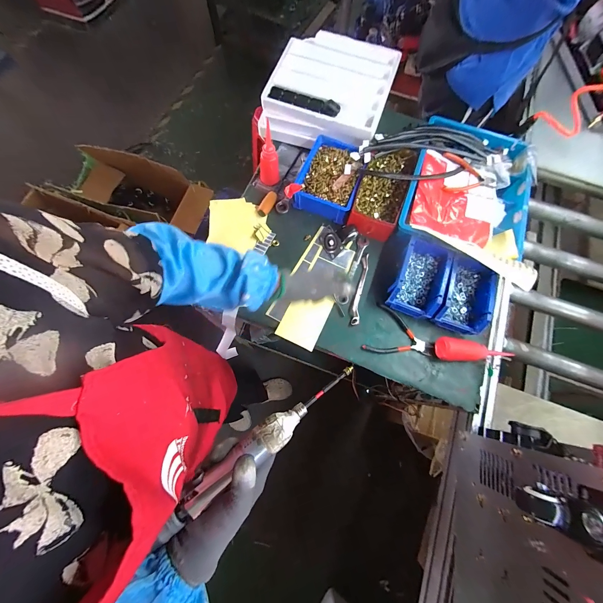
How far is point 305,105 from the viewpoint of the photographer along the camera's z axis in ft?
2.225

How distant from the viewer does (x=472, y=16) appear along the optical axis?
65.4 cm

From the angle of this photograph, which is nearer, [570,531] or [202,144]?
[570,531]

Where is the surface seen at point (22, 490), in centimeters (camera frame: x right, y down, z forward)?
(-16.1, 10.9, 15.2)

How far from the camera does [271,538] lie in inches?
57.35

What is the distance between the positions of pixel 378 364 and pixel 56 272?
0.544 meters

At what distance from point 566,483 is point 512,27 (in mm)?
967

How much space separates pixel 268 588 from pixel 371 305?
156.8cm

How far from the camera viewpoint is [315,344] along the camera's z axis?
1.916 feet

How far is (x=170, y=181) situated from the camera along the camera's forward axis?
4.538 ft

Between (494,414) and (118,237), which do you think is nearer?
(118,237)

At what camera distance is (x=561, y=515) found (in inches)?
11.74

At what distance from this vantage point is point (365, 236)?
0.680 m

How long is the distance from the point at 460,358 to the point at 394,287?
207mm

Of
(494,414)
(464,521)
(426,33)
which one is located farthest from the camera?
(426,33)

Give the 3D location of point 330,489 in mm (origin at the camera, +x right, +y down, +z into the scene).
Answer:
(165, 1074, 1505)

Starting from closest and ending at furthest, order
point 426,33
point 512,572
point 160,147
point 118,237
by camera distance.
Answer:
point 118,237
point 512,572
point 426,33
point 160,147

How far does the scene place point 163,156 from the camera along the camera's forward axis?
173.1 cm

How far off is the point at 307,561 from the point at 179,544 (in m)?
1.412

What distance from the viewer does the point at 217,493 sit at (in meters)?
0.313

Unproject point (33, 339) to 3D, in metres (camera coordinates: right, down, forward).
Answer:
(-0.165, 0.023, 0.162)

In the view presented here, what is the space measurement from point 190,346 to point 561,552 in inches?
25.94

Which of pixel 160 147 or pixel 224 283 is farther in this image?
pixel 160 147
